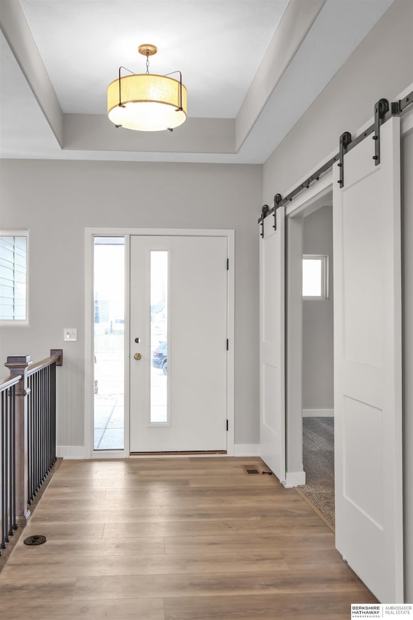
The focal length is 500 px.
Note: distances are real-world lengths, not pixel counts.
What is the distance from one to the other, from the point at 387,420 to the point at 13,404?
208cm

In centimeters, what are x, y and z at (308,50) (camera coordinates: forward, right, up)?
(254, 52, 131)

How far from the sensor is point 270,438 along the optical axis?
4129mm

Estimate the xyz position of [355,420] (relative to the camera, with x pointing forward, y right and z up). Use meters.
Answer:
(2.44, 0.72, -0.54)

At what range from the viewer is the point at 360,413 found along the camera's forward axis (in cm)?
239

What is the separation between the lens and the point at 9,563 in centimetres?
260

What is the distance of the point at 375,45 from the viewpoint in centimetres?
232

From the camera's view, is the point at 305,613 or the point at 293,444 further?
the point at 293,444

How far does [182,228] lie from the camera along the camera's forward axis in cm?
462

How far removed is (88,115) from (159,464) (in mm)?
3005

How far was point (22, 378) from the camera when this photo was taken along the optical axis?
311cm

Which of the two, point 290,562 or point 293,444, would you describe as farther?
point 293,444

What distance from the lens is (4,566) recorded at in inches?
101

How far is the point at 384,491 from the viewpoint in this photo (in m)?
2.12

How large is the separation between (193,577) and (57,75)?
3244 mm

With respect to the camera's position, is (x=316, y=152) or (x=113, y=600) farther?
(x=316, y=152)

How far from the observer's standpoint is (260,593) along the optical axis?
7.64ft

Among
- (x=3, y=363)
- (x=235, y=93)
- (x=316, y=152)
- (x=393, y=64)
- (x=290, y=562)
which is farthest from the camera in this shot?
(x=3, y=363)

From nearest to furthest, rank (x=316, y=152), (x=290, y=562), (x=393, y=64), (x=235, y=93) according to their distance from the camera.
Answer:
1. (x=393, y=64)
2. (x=290, y=562)
3. (x=316, y=152)
4. (x=235, y=93)

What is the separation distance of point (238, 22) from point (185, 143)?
149 centimetres

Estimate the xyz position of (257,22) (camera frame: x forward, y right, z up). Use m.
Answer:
(2.83, 0.29, 1.62)

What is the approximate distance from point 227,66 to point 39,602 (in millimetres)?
3242

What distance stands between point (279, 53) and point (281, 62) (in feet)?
0.27
